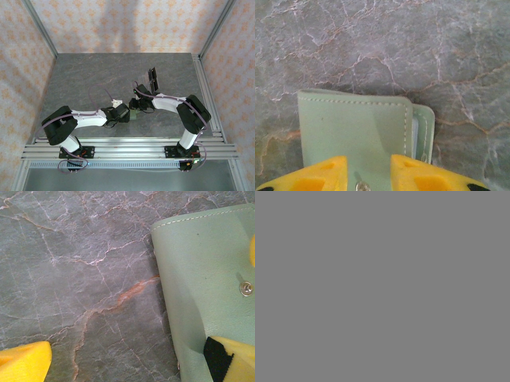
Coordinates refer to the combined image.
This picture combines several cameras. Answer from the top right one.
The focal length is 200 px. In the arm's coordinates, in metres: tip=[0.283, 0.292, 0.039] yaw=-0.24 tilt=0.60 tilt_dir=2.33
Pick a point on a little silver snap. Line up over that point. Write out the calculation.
Little silver snap: at (363, 188)
Where the gripper would land: (373, 158)
Error right in the image ≈ -0.007 m
Error up in the image ≈ -0.019 m
Image right, in the arm's axes = (cos(yaw), sin(yaw)) = (cos(-0.24), sin(-0.24)) = (0.971, -0.238)
Image up, in the arm's axes = (-sin(yaw), cos(yaw)) = (0.238, 0.971)
Move = error right · image right + error up · image up = -0.007 · (0.971, -0.238) + (-0.019) · (0.238, 0.971) = (-0.011, -0.017) m
Target = tip + move = (0.283, 0.292) + (-0.011, -0.017) = (0.272, 0.275) m
Distance to move = √((-0.011)² + (-0.017)²) = 0.02025 m
Lined up before the move (within 0.02 m)? 0.02025 ≥ 0.02, so no
